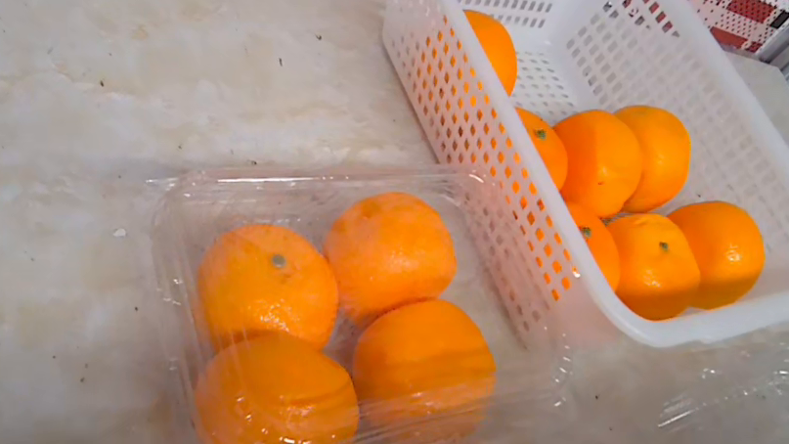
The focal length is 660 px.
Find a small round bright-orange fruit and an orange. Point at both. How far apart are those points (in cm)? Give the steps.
Small round bright-orange fruit: pixel (421, 353), depth ≈ 33.3 cm
Orange: pixel (389, 251), depth ≈ 34.4 cm
Offset across the image ≈ 5.1 cm
Depth offset = 34.4 − 33.3 = 1.1 cm
Distance = √(offset across the image² + depth offset²) = √(5.1² + 1.1²) = 5.2 cm
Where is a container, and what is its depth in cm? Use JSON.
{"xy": [220, 199], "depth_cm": 39.5}
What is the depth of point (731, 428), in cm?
47.7
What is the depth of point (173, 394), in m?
0.329
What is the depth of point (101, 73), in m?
0.403
